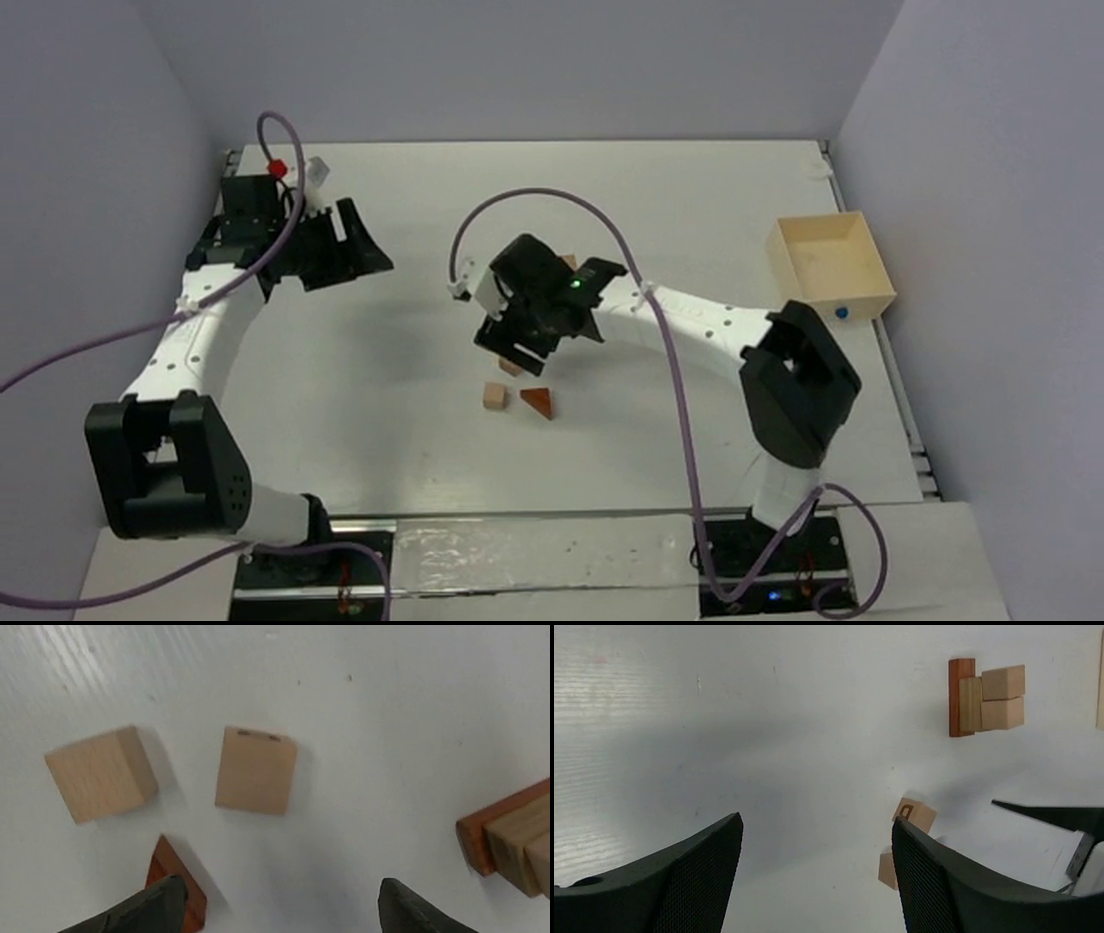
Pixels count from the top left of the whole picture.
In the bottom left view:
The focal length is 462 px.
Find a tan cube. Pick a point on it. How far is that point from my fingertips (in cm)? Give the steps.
Where the fingertips would meet: pixel (280, 888), depth ≈ 14.9 cm
Tan cube: pixel (101, 774), depth ≈ 17.9 cm
Ahead = object depth - fingertip depth = 17.9 - 14.9 = 3.0 cm
Right of the fingertips ≈ -7.1 cm
Down from the fingertips ≈ -4.1 cm
Straight-line distance = √(ahead² + right² + down²) = √(3.0² + (-7.1)² + (-4.1)²) = 8.7 cm
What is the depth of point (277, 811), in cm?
19.4
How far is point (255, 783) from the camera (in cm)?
18.8
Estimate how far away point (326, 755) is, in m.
0.22
